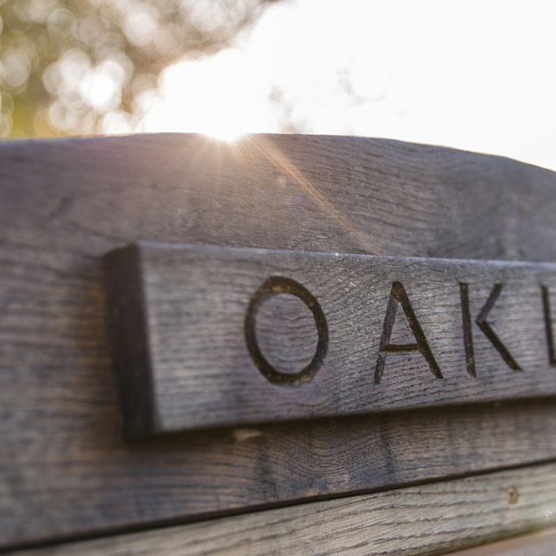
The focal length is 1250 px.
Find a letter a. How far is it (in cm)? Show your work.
Pixel: (414, 329)
Edge pixels: (395, 282), (437, 378)
Span in the image = sqrt((437 - 395)**2 + (378 - 282)**2) = 105 px
Actual span ~ 5.5 cm
Depth = focal length * actual span / span in the image = 1250 * 5.5 / 105 = 65.5 cm
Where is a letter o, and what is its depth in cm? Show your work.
Pixel: (253, 341)
Edge pixels: (277, 276), (293, 384)
Span in the image = sqrt((293 - 277)**2 + (384 - 276)**2) = 109 px
Actual span ~ 5.2 cm
Depth = focal length * actual span / span in the image = 1250 * 5.2 / 109 = 59.6 cm
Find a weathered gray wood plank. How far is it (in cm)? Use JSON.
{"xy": [392, 332], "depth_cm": 64.9}
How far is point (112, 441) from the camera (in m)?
0.555
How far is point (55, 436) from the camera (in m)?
0.541
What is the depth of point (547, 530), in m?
0.746
